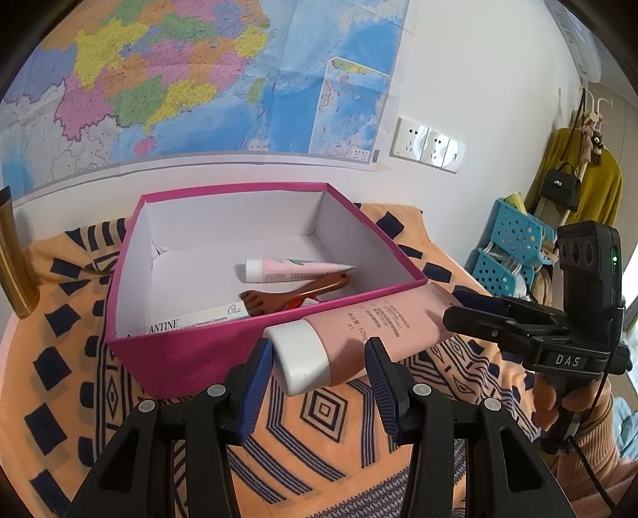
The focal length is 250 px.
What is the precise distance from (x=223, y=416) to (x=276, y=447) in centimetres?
15.5

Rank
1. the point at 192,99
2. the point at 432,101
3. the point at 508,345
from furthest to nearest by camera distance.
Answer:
the point at 432,101 → the point at 192,99 → the point at 508,345

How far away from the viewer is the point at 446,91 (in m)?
0.373

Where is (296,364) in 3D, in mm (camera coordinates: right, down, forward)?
(-11, 40, 111)

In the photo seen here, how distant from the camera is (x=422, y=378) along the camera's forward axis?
263 millimetres

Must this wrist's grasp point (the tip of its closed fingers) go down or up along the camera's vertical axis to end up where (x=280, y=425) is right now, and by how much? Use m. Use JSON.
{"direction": "down", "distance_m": 0.101}

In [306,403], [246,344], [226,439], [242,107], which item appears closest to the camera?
[226,439]

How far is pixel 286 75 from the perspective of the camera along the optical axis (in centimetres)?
27.6

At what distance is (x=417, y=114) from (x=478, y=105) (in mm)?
243

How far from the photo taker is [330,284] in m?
0.326

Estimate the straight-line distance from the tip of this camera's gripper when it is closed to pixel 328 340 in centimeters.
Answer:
1.1

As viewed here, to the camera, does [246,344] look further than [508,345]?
Yes

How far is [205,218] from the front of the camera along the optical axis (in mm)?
330

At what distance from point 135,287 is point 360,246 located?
0.943 feet

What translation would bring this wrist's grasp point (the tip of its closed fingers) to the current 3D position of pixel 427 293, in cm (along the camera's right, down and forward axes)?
(8.4, -2.4, 4.8)

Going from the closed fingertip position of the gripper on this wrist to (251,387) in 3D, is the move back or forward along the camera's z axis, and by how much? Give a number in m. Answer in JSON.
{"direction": "back", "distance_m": 0.051}

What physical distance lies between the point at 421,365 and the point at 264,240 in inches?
12.28

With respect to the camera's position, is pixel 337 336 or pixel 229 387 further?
pixel 337 336

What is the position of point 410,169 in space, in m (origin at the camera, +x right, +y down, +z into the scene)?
(0.204, -0.251, 0.488)

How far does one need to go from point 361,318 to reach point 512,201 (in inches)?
35.56

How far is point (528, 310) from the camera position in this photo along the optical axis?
16.7 cm

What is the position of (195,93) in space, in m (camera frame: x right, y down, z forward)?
(-0.179, -0.271, 0.244)

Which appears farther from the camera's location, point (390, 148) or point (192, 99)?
point (390, 148)

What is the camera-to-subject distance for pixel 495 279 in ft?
2.508

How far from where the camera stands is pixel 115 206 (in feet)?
0.944

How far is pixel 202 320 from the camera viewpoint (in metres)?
0.214

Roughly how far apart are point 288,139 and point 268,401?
377mm
